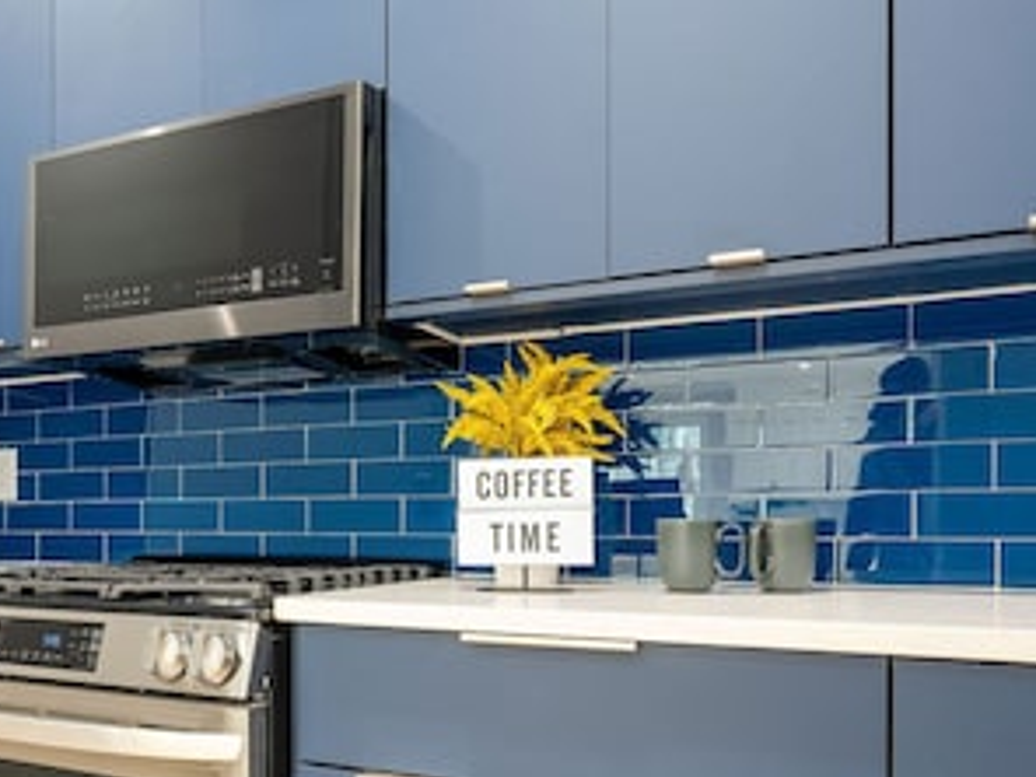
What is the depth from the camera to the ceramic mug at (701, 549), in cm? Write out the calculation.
Edge pixels: (656, 552), (750, 552)
True size across the line of sight: about 14.4 cm
Apparent size = 750 - 656 = 94 px
Focal length: about 1160 px
Distance from the camera = focal length * true size / apparent size = 1160 * 14.4 / 94 = 177.7 cm
